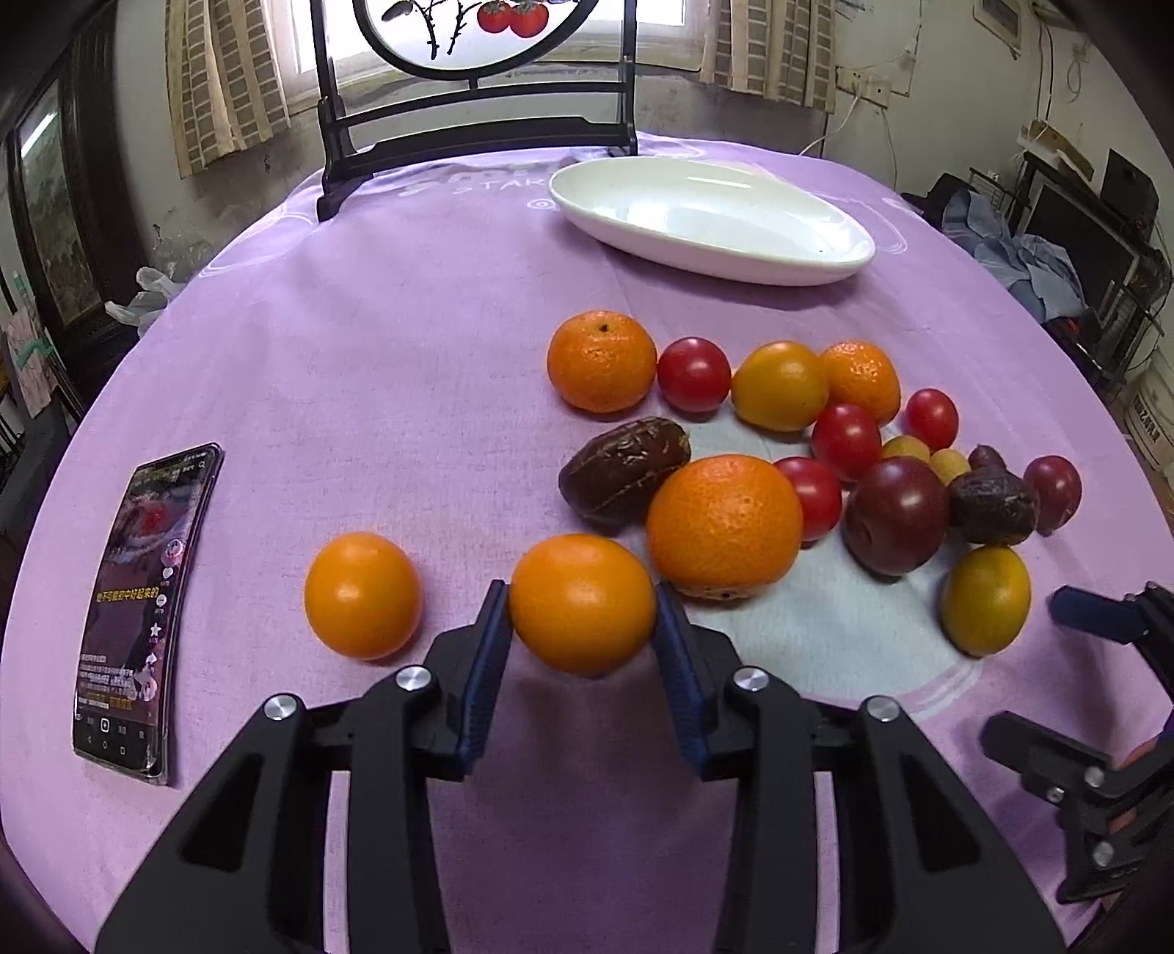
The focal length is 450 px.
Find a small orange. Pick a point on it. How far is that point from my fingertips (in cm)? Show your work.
Where the fingertips would meet: pixel (579, 601), depth: about 13.1 cm
Small orange: pixel (601, 356), depth: about 16.2 cm
Forward = object depth - fingertip depth = 16.2 - 13.1 = 3.1 cm
Right of the fingertips: about 0.8 cm
Down from the fingertips: about -8.2 cm
Straight-line distance = sqrt(forward^2 + right^2 + down^2) = sqrt(3.1^2 + 0.8^2 + (-8.2)^2) = 8.8 cm
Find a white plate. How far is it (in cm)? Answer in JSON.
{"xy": [682, 213], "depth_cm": 31.4}
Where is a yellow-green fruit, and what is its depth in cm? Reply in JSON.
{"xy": [947, 461], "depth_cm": 14.3}
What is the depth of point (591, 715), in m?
0.113
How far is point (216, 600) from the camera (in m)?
0.126
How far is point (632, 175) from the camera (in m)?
0.342
